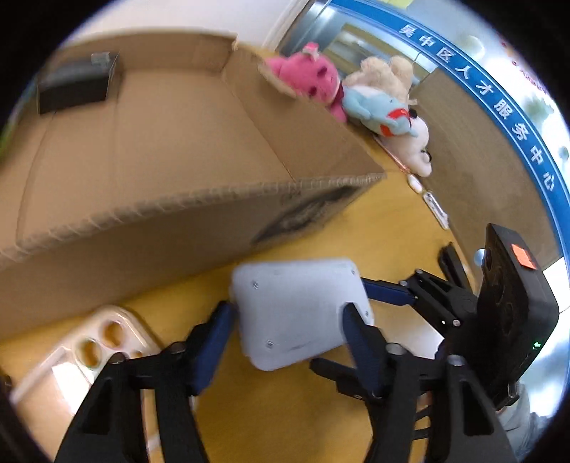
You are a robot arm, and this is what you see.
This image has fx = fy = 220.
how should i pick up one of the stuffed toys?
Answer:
grip it gently around its soft body and lift it straight up.
What distance separates the yellow wooden table at x=285, y=409 from the camera, in millimeters?
Answer:
115 mm
Is the point at x=180, y=177 more distant from the camera than 290 mm?
Answer:
Nope
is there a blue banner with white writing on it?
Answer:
yes, there's a blue strip with white chinese characters on it.
What's the z-distance of the open cardboard box at x=177, y=221 from the camera, in millimeters?
Answer:
64 mm
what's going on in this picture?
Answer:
black robot grippers are around a pale, rounded block on a yellowish table, next to an open cardboard box with some plush toys behind it.
